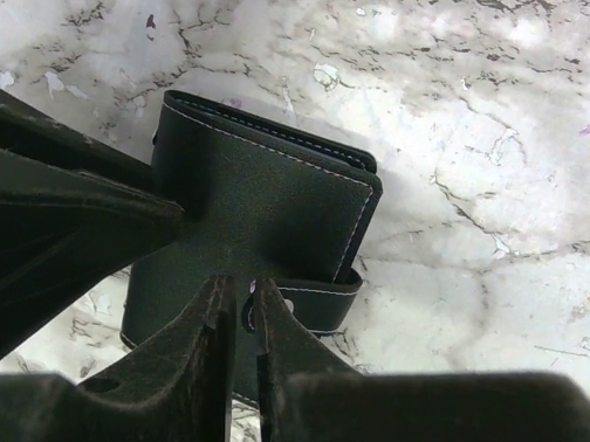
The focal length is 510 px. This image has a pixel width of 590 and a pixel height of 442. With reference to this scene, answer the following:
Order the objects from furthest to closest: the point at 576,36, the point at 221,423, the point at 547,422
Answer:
the point at 576,36
the point at 221,423
the point at 547,422

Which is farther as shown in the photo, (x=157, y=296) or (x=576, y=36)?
(x=157, y=296)

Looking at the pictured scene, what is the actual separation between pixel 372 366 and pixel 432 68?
114mm

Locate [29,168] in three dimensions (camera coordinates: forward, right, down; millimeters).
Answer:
(108, -59, -11)

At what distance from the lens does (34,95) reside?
18.6 centimetres

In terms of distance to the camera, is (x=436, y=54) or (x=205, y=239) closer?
(x=436, y=54)

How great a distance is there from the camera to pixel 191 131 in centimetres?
16.5

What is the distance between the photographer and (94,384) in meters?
0.071

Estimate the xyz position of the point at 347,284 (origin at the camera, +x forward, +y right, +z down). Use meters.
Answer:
(0.178, 0.018, 0.022)

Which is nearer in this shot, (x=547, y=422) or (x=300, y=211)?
(x=547, y=422)

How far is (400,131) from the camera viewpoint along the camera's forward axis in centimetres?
16.6

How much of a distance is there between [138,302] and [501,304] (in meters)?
0.135

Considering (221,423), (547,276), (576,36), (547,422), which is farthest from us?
(547,276)

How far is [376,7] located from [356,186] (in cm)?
5.4

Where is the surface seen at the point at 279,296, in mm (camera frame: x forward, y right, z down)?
(126, -4, 19)

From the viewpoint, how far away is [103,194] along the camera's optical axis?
0.126 metres

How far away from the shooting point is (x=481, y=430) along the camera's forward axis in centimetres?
3.2

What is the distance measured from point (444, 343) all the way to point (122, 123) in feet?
0.474

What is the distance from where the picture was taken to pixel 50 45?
0.582ft

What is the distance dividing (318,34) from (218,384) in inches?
4.28

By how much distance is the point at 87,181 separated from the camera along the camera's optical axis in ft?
0.406

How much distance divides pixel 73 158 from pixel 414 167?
10.5cm

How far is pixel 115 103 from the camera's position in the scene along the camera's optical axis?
0.593ft
